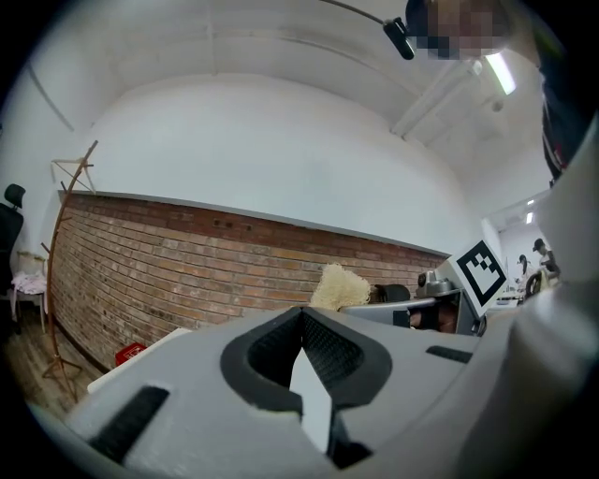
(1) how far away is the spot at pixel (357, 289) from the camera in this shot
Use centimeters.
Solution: 16.1 centimeters
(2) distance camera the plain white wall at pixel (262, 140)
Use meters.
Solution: 0.792 meters
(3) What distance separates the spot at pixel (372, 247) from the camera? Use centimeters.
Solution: 97.6 centimeters
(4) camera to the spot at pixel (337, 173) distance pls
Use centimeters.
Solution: 87.2 centimeters
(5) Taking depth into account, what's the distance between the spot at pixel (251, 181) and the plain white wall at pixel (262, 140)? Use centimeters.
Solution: 33.3 centimeters
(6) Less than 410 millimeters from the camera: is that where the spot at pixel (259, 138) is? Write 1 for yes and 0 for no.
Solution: 0
